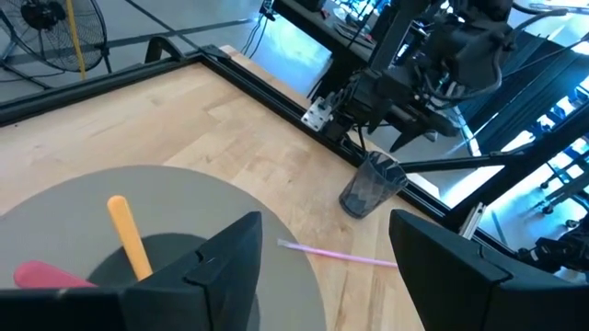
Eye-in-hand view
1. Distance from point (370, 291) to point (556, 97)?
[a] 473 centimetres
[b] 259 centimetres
[a]
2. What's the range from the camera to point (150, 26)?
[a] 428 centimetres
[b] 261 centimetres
[b]
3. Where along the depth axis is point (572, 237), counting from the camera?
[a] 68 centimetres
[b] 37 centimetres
[a]
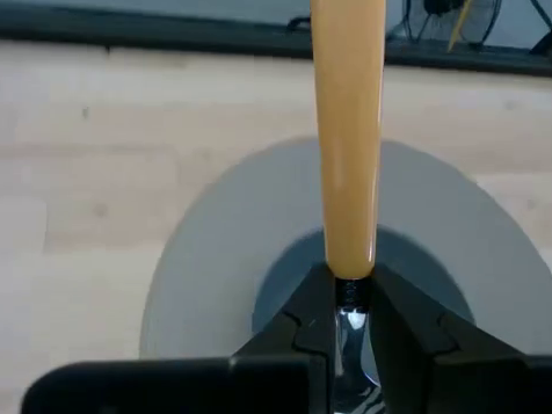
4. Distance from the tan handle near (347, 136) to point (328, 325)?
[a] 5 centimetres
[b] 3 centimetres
[a]
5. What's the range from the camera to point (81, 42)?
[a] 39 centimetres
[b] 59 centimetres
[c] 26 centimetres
[a]
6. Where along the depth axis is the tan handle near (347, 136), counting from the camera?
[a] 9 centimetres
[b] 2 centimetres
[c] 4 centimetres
[a]
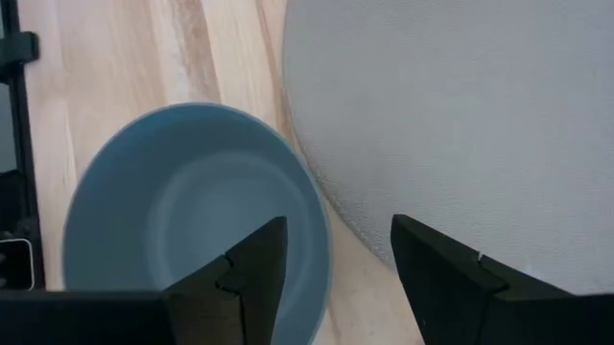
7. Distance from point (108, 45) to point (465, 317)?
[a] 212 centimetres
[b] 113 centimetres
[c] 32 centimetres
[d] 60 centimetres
[c]
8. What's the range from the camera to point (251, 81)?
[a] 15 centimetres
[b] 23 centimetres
[b]
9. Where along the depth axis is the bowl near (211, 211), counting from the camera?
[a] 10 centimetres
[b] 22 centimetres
[b]
